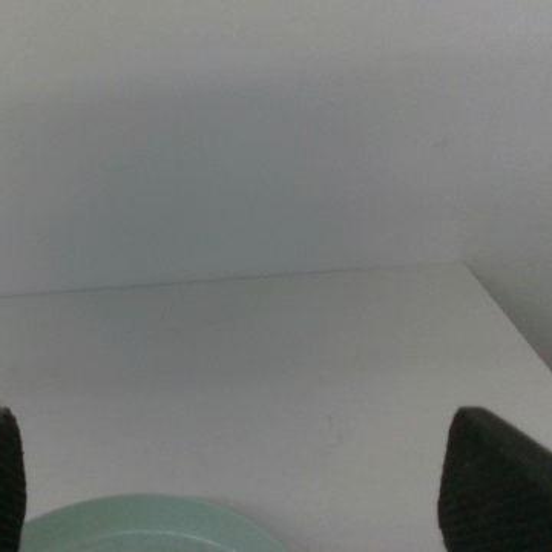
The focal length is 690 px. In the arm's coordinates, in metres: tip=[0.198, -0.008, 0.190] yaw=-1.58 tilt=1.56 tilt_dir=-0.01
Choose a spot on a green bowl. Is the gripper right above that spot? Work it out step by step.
Green bowl: at (143, 526)
Going straight down, the gripper lands: below the picture
Gap right in the picture ≈ -0.051 m
Gap up in the picture ≈ 0.189 m
Picture right, in the arm's axes = (cos(yaw), sin(yaw)) = (cos(-1.58), sin(-1.58)) = (-0.009, -1.000)
Picture up, in the arm's axes = (-sin(yaw), cos(yaw)) = (1.000, -0.009)
Move = gap right × picture right + gap up × picture up = -0.051 × (-0.009, -1.000) + 0.189 × (1.000, -0.009) = (0.189, 0.049) m
Goal = tip + move = (0.198, -0.008) + (0.189, 0.049) = (0.387, 0.041) m
Length of the move = √(0.189² + 0.049²) = 0.195 m
Lined up (within 0.02 m)? 0.195 ≥ 0.02, so no
